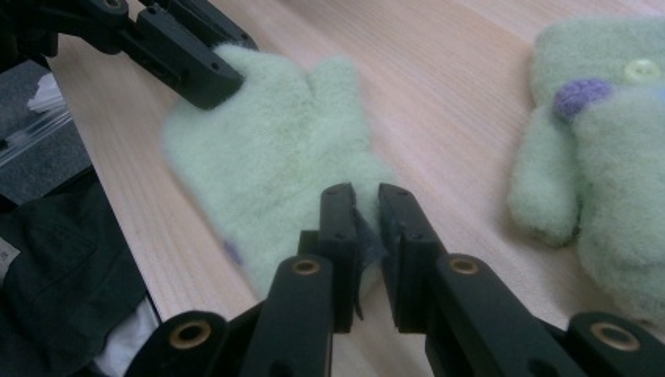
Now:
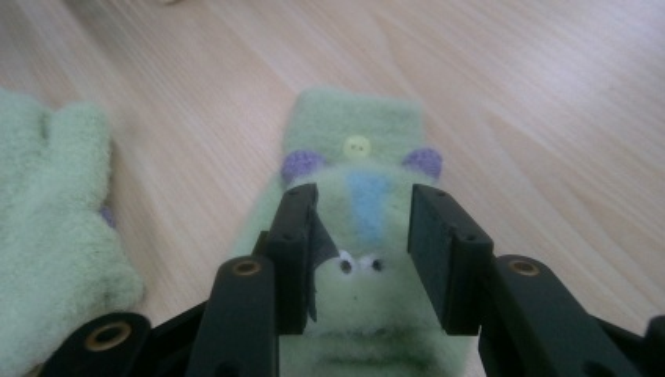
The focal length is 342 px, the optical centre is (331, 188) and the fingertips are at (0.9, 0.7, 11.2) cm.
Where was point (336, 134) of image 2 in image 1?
[611, 60]
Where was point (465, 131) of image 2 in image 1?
out of view
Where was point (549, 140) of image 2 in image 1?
out of view
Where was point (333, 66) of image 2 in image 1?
[554, 5]
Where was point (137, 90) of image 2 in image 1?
[350, 51]
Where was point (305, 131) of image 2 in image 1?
[568, 62]
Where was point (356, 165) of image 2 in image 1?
[654, 87]
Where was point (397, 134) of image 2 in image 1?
out of view
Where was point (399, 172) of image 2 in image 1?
out of view
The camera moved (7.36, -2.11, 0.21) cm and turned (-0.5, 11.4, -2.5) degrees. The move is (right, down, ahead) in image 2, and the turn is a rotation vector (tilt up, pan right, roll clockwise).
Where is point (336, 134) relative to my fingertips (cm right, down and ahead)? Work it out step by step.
Same point in image 1: (611, 60)
Lens distortion: small
Without the rotation = (611, 60) rotated by (0.5, -11.4, 2.5) degrees = (517, 82)
Disparity in x = 517 - 336 = 181 px
Pixels from centre = 517 - 331 = 186 px
Depth = (focal length * move right - pixels from centre * move ahead) / disparity = (342 * 7.36 - 186 * 0.21) / 181 = (2517.12 - 39.06) / 181 = 2478.06 / 181 = 13.7 cm
Right of the camera = (x - centre x) * depth / focal length = (336 - 331) * 13.7 / 342 = 0.2 cm
Down from the camera = (y - centre y) * depth / focal length = (134 - 188) * 13.7 / 342 = -2.2 cm
Offset = (right, down, depth) - fingertips = (0.2, -2.2, 13.7) - (0.9, 0.7, 11.2) = (-0.7, -2.9, 2.5) cm
Is that point where the fingertips would close? no
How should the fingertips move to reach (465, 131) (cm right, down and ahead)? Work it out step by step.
Same point in image 1: out of view, so can't triangulate
Estimated depth ~ 15.9 cm
Right of the camera = (x - centre x) * depth / focal length = (465 - 331) * 15.9 / 342 = 6.2 cm
Down from the camera = (y - centre y) * depth / focal length = (131 - 188) * 15.9 / 342 = -2.7 cm
Offset = (right, down, depth) - fingertips = (6.2, -2.7, 15.9) - (0.9, 0.7, 11.2) = (5.3, -3.4, 4.7) cm
Is that point where the fingertips would close? no
